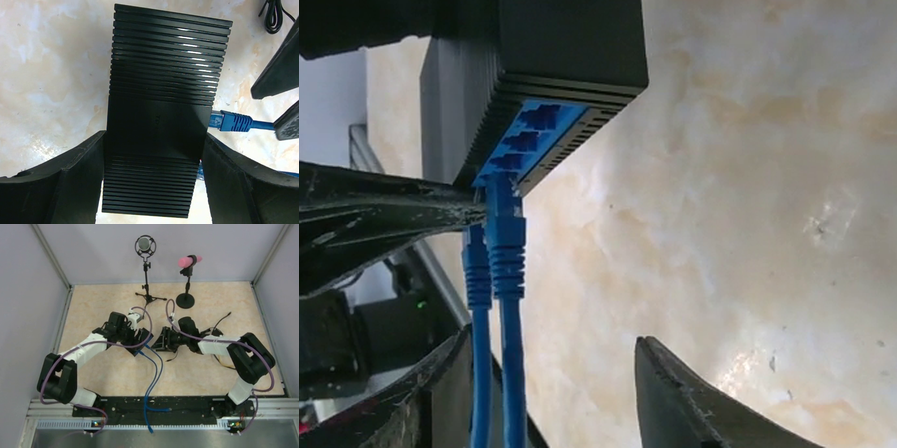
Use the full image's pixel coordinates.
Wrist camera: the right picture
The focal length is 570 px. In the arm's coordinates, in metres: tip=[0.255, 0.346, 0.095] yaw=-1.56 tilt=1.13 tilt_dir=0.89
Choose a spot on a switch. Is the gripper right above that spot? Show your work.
Switch: pixel (563, 23)
Where the gripper would land: (762, 304)
Error right in the image ≈ 0.028 m (measured in the arm's xy plane; from this camera angle, the point appears left of the landing spot)
Error up in the image ≈ 0.076 m
Image right, in the arm's axes = (cos(yaw), sin(yaw)) = (cos(-1.56), sin(-1.56)) = (0.011, -1.000)
Image up, in the arm's axes = (-sin(yaw), cos(yaw)) = (1.000, 0.011)
Move = error right · image right + error up · image up = 0.028 · (0.011, -1.000) + 0.076 · (1.000, 0.011) = (0.076, -0.027) m
Target = tip + move = (0.255, 0.346) + (0.076, -0.027) = (0.331, 0.319) m
Length of the move = √(0.076² + (-0.027)²) = 0.081 m
Lined up (within 0.02 m)? 0.081 ≥ 0.02, so no
